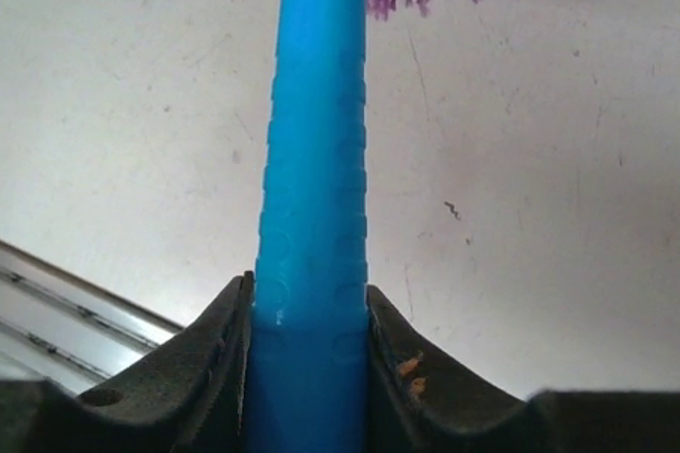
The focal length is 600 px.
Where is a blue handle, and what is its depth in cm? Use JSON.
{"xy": [304, 414], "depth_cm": 10.1}
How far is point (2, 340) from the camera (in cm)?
37.4
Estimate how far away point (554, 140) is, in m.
0.292
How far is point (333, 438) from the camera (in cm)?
10.1
